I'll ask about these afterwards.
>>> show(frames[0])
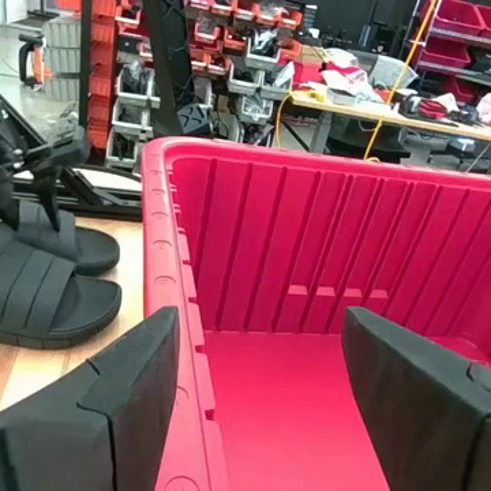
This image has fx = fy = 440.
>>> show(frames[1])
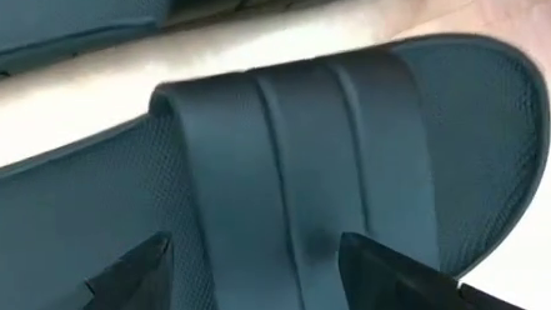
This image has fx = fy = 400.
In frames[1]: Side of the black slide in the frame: right.
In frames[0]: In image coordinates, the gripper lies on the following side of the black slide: right.
